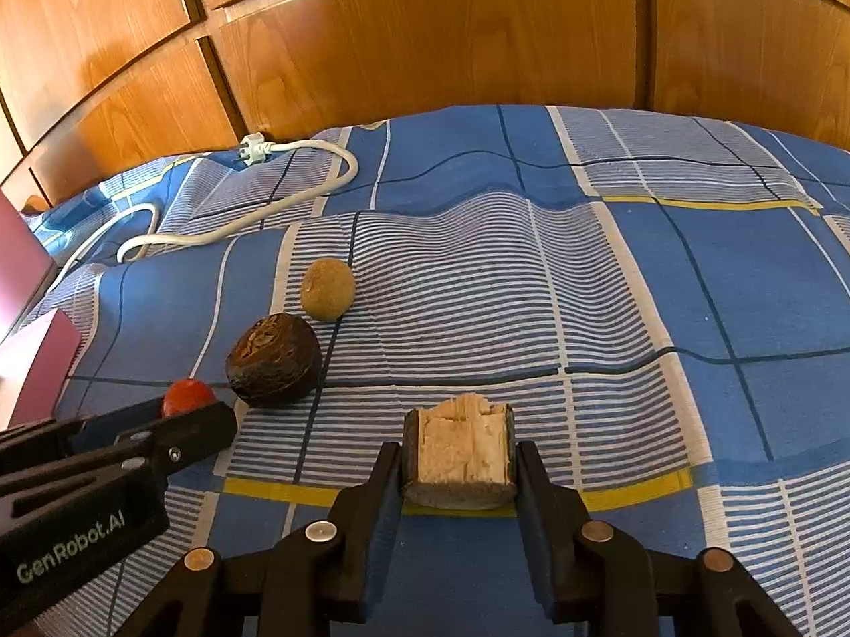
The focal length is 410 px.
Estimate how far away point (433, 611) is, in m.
0.098
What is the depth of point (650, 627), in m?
0.049
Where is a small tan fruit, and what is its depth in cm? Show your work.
Position in the image: (326, 295)
Edges: (328, 258), (328, 321)
Apparent span = 321 - 258 = 63 px
Real span: about 2.8 cm
Distance = focal length * real span / apparent span = 410 * 2.8 / 63 = 18.2 cm
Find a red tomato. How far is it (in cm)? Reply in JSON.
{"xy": [185, 394], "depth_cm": 13.7}
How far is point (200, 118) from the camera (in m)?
0.311
